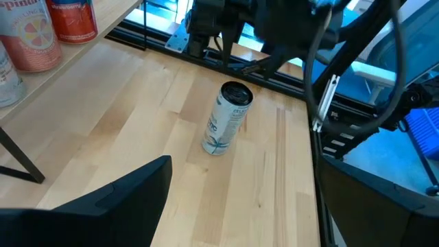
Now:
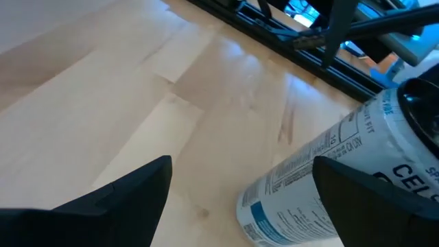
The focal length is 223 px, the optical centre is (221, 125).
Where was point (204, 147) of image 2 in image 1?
[200, 142]
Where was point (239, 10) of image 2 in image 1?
[207, 56]
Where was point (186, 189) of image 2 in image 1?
[196, 161]
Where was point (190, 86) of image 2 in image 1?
[187, 112]
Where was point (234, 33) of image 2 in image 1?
[206, 72]
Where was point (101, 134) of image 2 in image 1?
[154, 145]
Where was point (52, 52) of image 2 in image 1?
[119, 111]
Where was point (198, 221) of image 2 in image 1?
[204, 174]
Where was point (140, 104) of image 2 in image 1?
[166, 128]
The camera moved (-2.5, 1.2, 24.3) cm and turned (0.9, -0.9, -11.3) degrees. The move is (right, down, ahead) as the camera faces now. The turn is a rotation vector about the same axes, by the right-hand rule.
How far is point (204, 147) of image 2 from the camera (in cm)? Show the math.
Same point in image 1: (200, 142)
Lens distortion: small
With the camera's turn undone = (200, 142) rotated by (-0.9, 0.9, 11.3) degrees = (200, 141)
Disparity in y = 141 - 147 = -6 px, too small to triangulate
Depth by eye ≈ 22.6 cm
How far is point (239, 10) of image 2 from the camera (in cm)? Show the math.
Same point in image 1: (207, 56)
Lens distortion: small
With the camera's turn undone = (207, 56) rotated by (-0.9, 0.9, 11.3) degrees = (224, 59)
Disparity in y = 59 - 10 = 49 px
Pixels from centre = 59 - 125 = -66 px
Depth = (focal length × move down - pixels from centre × move ahead) / disparity = (223 × 1.2 - (-66) × 24.3) / 49 = (267.6 - (-1603.8)) / 49 = 1871.4 / 49 = 38.2 cm
